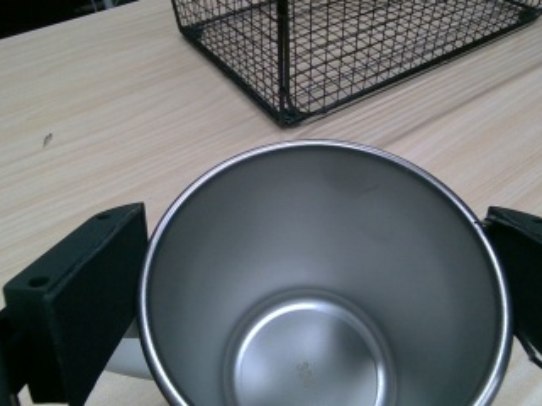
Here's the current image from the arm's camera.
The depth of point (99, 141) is 28.5 centimeters.
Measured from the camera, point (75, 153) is 27.8 centimeters away.
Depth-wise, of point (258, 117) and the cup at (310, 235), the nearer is the cup at (310, 235).
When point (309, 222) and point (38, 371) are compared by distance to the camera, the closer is point (38, 371).
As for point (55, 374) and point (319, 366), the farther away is point (319, 366).
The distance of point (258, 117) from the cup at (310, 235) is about 19.8 centimeters.
